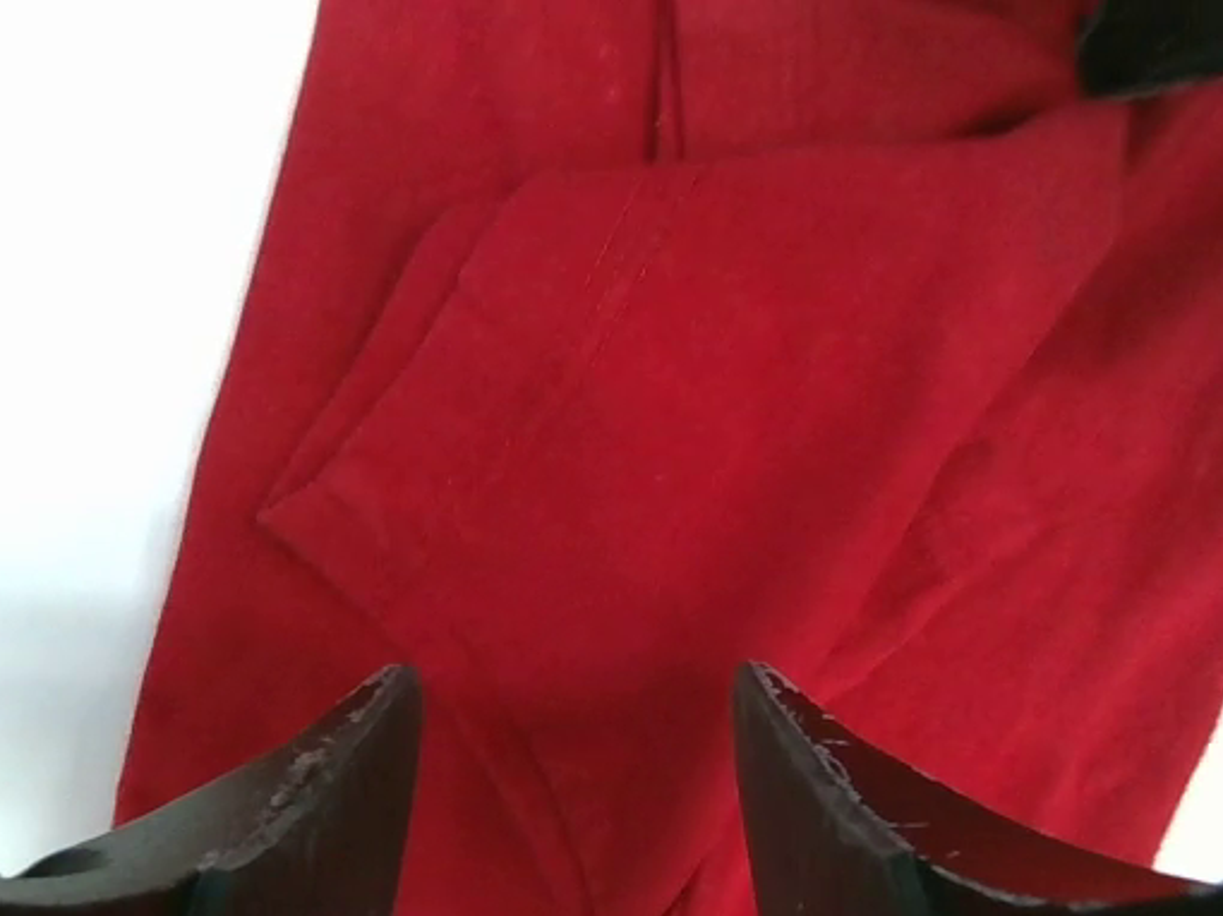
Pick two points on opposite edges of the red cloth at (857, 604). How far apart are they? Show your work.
True size ≈ 22.2 cm
Opposite edges: (207, 439), (1222, 698)
Size in the image = √((1222 - 207)² + (698 - 439)²) = 1048 px
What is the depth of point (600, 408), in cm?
16.7
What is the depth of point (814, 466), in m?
0.174
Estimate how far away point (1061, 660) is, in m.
0.201
